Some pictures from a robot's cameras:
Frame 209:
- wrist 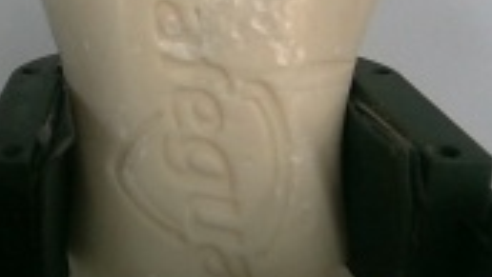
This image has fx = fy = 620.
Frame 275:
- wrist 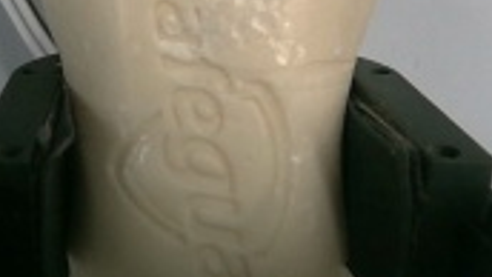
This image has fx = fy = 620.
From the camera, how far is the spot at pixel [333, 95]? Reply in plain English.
It's about 8.6cm away.
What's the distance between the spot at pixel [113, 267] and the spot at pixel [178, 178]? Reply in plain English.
roughly 1.5cm
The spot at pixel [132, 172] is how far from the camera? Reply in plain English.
7.8cm.
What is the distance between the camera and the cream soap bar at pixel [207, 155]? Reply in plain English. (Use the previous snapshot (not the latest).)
7.9cm, roughly.
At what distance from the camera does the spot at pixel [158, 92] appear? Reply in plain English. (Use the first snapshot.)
About 7.8cm.
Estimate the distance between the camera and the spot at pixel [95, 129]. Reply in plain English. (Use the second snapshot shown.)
8.0cm or so.
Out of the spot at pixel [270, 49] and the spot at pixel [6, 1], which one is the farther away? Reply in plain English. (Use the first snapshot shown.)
My answer is the spot at pixel [6, 1].
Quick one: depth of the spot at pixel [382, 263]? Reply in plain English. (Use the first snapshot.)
8.3cm, roughly.
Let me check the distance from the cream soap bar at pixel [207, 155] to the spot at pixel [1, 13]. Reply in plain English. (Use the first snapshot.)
That's roughly 13.0cm.
